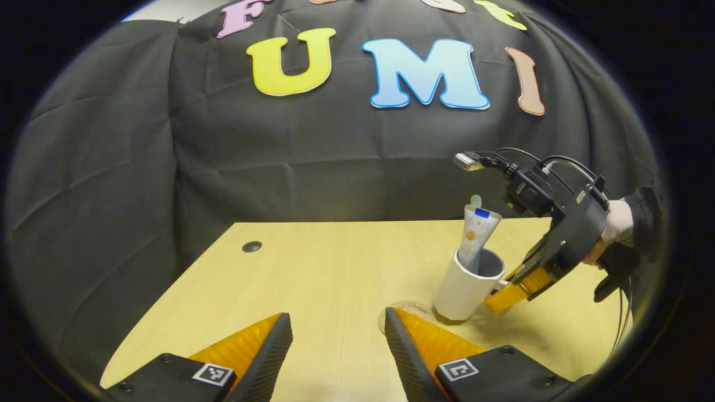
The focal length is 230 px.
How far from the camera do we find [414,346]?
8.8 centimetres

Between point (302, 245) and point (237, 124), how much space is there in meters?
0.53

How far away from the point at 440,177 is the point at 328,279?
0.50 metres

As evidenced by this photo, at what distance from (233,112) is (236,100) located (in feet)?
0.18

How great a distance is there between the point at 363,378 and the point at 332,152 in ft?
2.20

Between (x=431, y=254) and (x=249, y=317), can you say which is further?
(x=431, y=254)

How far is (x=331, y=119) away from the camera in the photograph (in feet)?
2.15

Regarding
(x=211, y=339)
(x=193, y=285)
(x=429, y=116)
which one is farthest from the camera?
(x=429, y=116)

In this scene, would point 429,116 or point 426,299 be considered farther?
point 429,116

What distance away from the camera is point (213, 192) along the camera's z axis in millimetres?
769

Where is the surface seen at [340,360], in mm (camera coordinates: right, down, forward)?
(-19, 285, 266)

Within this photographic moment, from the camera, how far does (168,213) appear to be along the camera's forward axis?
2.335 ft

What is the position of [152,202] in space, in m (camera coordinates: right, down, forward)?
(-0.828, -0.021, 0.620)

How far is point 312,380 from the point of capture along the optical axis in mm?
224

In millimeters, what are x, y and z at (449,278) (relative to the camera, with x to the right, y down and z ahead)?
(153, 138, 320)

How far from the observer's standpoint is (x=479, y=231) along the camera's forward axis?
28.1 cm

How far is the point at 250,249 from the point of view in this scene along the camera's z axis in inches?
23.54

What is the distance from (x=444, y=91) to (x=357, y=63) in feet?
0.94

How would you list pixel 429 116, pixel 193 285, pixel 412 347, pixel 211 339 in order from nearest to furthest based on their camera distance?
pixel 412 347, pixel 211 339, pixel 193 285, pixel 429 116

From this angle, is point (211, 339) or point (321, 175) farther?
point (321, 175)

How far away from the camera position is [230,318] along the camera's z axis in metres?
0.34

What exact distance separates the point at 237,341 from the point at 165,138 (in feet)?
3.37

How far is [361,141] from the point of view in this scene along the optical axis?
67.4cm
